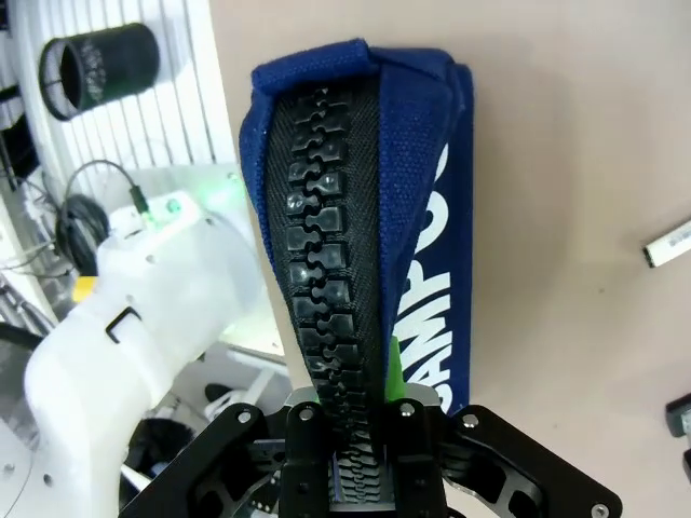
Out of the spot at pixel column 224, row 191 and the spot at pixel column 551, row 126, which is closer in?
the spot at pixel column 551, row 126

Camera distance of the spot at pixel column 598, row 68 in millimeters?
111 mm

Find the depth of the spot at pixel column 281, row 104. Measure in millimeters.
88 mm

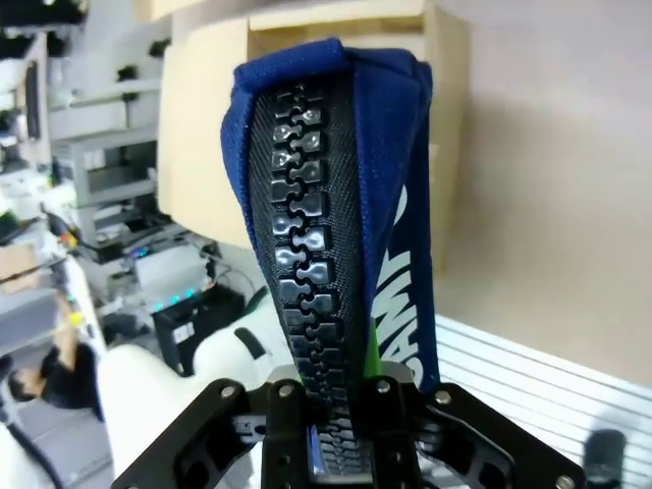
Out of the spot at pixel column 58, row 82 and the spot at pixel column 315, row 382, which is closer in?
the spot at pixel column 315, row 382

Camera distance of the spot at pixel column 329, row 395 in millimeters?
101 mm

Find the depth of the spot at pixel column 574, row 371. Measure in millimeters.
425 mm

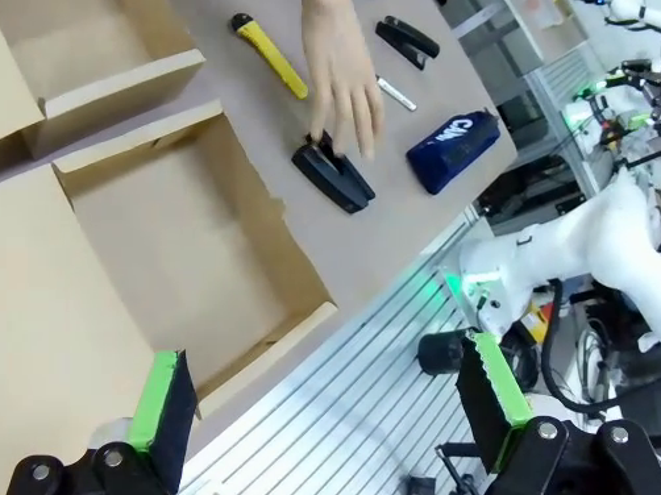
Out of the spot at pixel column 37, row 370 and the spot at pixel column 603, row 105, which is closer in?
the spot at pixel column 37, row 370

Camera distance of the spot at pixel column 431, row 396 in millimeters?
866 mm

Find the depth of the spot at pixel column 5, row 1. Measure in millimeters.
392 mm

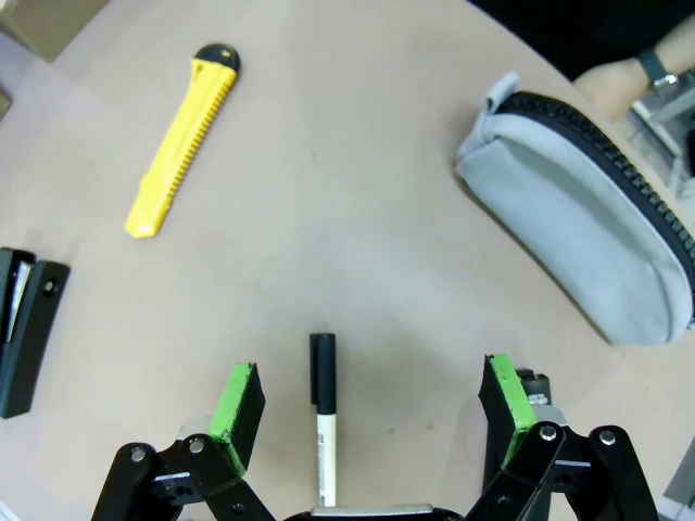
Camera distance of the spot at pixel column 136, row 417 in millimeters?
225 mm

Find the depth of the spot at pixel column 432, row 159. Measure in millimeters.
267 mm

